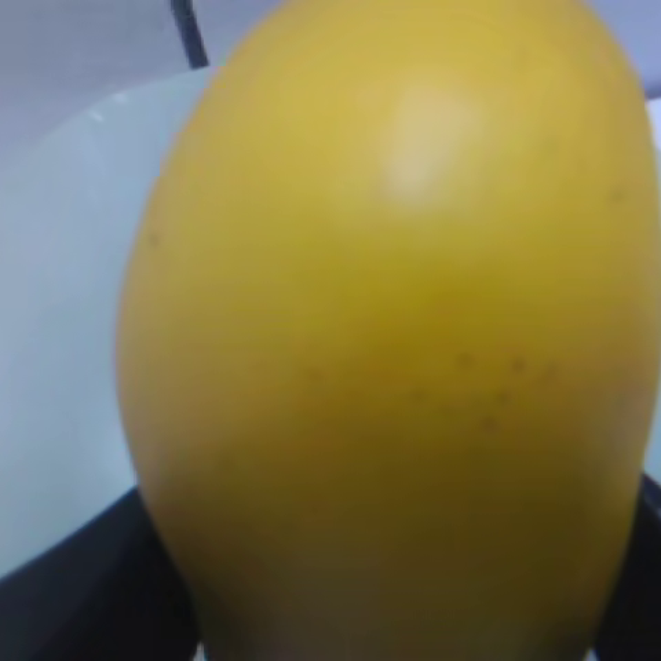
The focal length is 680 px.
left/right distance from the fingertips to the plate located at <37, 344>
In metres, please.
left: 0.081 m
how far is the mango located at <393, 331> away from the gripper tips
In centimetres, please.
6.5 cm
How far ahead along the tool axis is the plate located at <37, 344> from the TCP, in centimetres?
4.2 cm
